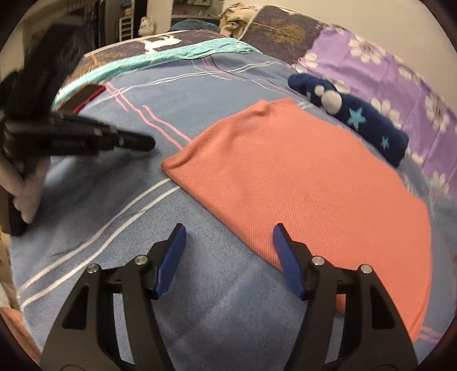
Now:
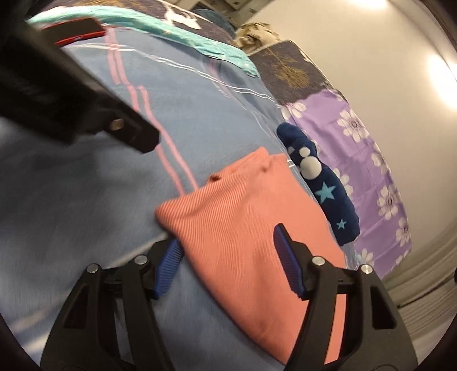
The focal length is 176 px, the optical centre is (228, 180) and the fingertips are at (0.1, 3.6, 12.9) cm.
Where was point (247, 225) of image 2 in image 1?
[242, 155]
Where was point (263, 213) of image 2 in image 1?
[263, 144]
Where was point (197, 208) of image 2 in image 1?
[189, 155]
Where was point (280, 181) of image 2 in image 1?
[287, 118]
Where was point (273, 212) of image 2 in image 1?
[279, 142]
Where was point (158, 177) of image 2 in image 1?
[164, 147]
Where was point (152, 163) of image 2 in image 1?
[159, 142]
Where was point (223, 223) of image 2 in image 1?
[211, 158]
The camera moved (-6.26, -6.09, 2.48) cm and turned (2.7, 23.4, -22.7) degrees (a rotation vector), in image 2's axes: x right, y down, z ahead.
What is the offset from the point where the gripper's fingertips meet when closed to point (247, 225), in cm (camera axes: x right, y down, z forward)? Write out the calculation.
In image 1: (242, 155)
Lens distortion: small
Without the rotation = (242, 155) rotated by (-2.7, -23.4, 22.7) degrees = (178, 155)
Parallax in y = 155 - 225 = -70 px
Pixels from centre = 155 - 180 = -25 px
Depth = (focal length * move down - pixels from centre * move ahead) / parallax = (176 * (-6.09) - (-25) * 2.48) / (-70) = (-1071.84 - (-62)) / (-70) = -1009.84 / (-70) = 14.4 cm
Right of the camera = (x - centre x) * depth / focal length = (247 - 228) * 14.4 / 176 = 1.6 cm
Down from the camera = (y - centre y) * depth / focal length = (225 - 180) * 14.4 / 176 = 3.7 cm
From the fingertips = (right, down, depth) - fingertips = (1.6, 3.7, 14.4) - (0.1, 3.6, 12.9) = (1.5, 0.1, 1.5) cm
Between the fingers? maybe
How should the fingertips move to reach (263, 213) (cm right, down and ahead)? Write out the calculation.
In image 1: (263, 144)
Lens distortion: small
Without the rotation = (263, 144) rotated by (-2.7, -23.4, 22.7) degrees = (201, 155)
Parallax in x = 201 - 263 = -62 px
Pixels from centre = 201 - 228 = -27 px
Depth = (focal length * move right - pixels from centre * move ahead) / parallax = (176 * (-6.26) - (-27) * 2.48) / (-62) = (-1101.76 - (-66.96)) / (-62) = -1034.8 / (-62) = 16.7 cm
Right of the camera = (x - centre x) * depth / focal length = (263 - 228) * 16.7 / 176 = 3.3 cm
Down from the camera = (y - centre y) * depth / focal length = (213 - 180) * 16.7 / 176 = 3.1 cm
From the fingertips = (right, down, depth) - fingertips = (3.3, 3.1, 16.7) - (0.1, 3.6, 12.9) = (3.2, -0.5, 3.8) cm
Between the fingers? no
